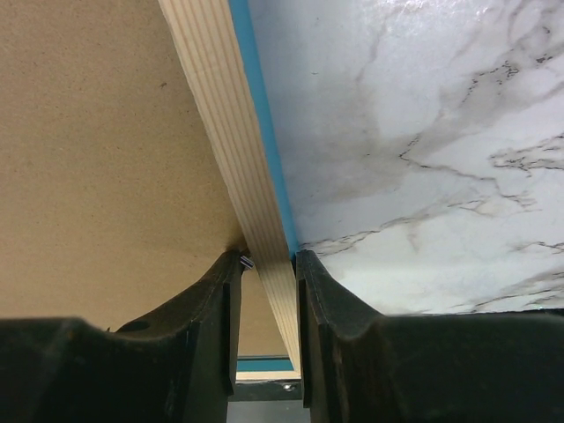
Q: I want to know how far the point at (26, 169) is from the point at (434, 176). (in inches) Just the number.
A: 6.2
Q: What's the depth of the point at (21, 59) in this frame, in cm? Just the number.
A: 10.4
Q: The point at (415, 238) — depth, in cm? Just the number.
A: 15.2
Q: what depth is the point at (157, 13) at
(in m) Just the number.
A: 0.094
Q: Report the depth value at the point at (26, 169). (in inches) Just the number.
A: 5.3
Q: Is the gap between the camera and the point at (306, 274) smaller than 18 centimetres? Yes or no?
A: Yes.
